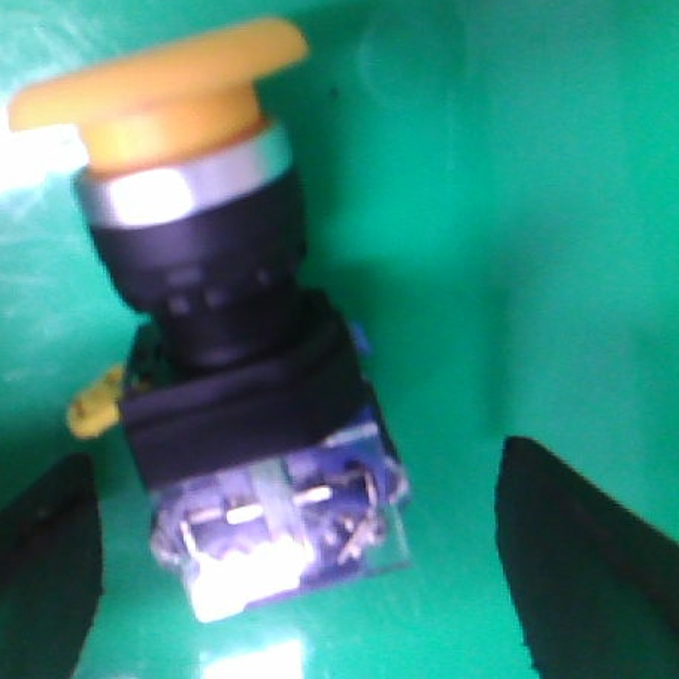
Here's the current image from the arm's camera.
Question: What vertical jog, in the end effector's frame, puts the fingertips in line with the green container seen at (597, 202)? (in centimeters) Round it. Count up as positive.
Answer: 4

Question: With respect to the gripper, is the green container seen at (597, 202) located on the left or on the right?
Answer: right

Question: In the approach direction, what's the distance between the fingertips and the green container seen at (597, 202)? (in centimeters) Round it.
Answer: 3

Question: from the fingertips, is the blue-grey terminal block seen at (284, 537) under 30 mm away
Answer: yep

